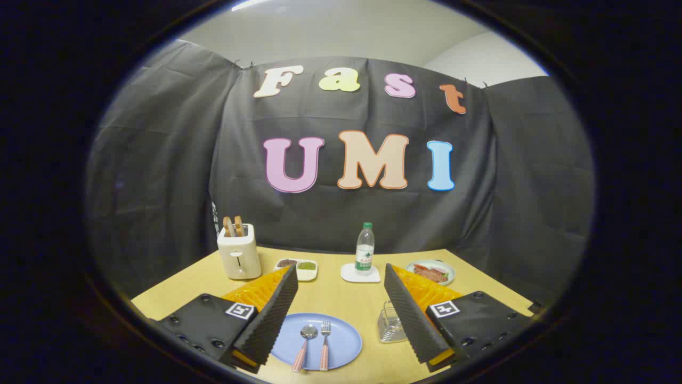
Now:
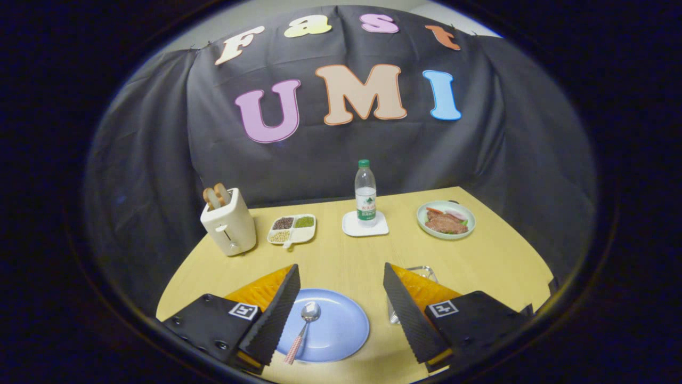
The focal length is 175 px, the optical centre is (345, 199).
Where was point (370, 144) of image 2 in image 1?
[372, 209]
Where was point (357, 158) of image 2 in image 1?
[361, 220]
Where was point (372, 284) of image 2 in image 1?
[366, 317]
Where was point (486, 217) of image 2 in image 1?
[466, 271]
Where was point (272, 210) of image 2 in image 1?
[276, 251]
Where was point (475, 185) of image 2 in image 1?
[459, 248]
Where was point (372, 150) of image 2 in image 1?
[373, 214]
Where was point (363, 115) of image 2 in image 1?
[370, 183]
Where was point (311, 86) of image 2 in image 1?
[332, 147]
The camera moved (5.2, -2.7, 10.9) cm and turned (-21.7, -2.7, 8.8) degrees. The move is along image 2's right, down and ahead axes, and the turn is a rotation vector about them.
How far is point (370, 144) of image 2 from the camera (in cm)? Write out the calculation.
In image 1: (372, 209)
Lens distortion: too large to triangulate
Depth ≈ 70.8 cm
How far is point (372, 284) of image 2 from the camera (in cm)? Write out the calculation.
In image 1: (366, 317)
Lens distortion: too large to triangulate
Depth ≈ 34.5 cm
